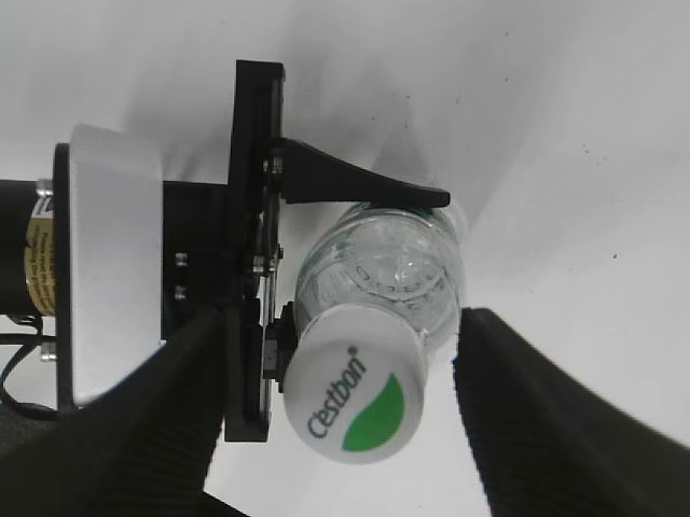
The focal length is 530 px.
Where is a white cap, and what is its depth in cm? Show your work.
Position in the image: (356, 377)
Opposite edges: (346, 462), (363, 305)
Span in the image = √((363 − 346)² + (462 − 305)²) = 158 px
Real span ≈ 3.5 cm
Depth = focal length × real span ÷ span in the image = 530 × 3.5 ÷ 158 = 11.7 cm
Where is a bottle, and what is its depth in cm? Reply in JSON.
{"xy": [380, 293], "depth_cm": 16.2}
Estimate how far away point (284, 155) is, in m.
0.20
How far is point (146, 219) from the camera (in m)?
0.14
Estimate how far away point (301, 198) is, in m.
0.21
